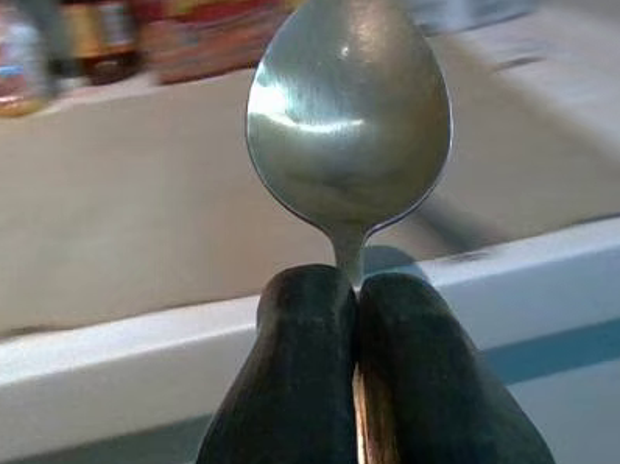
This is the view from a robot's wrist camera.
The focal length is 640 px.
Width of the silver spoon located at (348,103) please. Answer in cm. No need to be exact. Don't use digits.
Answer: Five centimetres.
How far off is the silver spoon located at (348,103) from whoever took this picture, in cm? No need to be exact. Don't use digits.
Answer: Thirteen centimetres.
